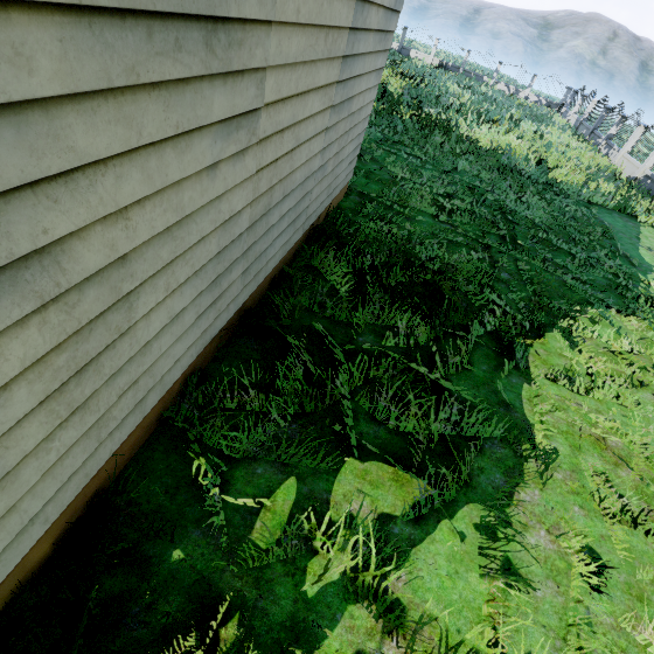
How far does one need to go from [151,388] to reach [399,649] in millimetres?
2572

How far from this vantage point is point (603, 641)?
2917mm

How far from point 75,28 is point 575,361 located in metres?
6.45

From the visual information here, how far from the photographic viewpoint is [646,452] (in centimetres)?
451

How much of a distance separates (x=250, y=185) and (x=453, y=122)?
56.4ft

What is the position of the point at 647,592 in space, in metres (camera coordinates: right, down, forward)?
(2.89, 2.39, 3.30)

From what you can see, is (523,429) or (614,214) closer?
(523,429)

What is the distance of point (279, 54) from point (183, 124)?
121 cm

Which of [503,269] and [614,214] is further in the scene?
[614,214]

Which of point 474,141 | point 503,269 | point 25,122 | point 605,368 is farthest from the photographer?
point 474,141

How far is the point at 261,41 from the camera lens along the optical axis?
240 centimetres

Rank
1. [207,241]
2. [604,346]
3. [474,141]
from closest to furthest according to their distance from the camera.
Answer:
[207,241] < [604,346] < [474,141]

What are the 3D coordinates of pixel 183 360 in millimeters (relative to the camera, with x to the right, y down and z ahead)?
(-1229, 287, 3238)

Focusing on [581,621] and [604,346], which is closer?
[581,621]

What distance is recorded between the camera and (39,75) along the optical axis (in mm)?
1214

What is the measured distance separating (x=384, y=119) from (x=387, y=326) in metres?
11.5

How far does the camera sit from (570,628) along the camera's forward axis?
293cm

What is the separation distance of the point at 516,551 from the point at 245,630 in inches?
85.9

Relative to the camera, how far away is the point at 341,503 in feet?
10.5

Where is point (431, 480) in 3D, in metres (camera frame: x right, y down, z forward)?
(1.01, 1.48, 3.58)

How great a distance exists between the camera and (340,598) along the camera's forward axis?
270 cm

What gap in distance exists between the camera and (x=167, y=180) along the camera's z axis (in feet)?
6.70

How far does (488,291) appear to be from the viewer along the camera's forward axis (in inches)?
253
